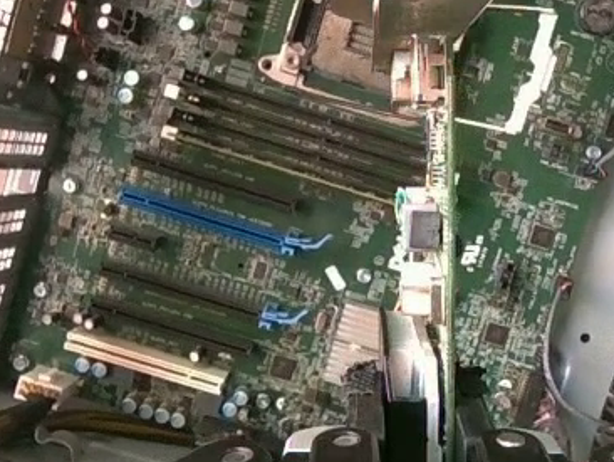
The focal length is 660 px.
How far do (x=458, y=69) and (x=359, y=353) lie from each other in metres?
0.162

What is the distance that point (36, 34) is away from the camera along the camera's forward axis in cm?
34.4

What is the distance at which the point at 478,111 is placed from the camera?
0.346 m

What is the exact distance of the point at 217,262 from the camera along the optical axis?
0.364 m

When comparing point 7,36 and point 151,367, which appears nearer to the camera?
point 7,36

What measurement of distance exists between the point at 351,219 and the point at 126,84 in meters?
0.139

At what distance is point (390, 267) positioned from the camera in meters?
0.356

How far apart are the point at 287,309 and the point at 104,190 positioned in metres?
0.117

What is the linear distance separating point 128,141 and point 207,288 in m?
0.089

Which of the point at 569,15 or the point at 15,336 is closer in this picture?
the point at 569,15

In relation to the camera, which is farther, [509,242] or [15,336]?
[15,336]

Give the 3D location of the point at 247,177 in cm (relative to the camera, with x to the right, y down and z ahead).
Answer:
(-3.1, -2.9, 35.7)

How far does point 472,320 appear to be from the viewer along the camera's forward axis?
356mm

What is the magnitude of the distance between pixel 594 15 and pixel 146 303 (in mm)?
285

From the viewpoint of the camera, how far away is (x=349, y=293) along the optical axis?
0.360m

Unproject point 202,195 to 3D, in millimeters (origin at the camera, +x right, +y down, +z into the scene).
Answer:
(-55, -19, 360)

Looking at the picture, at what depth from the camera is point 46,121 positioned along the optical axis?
1.140 feet

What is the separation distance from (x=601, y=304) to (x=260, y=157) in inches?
8.24

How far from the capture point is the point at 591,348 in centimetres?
36.6

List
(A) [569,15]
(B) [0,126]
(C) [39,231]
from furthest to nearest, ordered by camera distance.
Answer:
1. (C) [39,231]
2. (A) [569,15]
3. (B) [0,126]

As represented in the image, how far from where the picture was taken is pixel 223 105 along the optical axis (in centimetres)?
35.3

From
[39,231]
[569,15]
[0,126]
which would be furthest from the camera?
[39,231]

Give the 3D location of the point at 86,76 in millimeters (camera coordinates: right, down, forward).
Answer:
(-114, -80, 352)
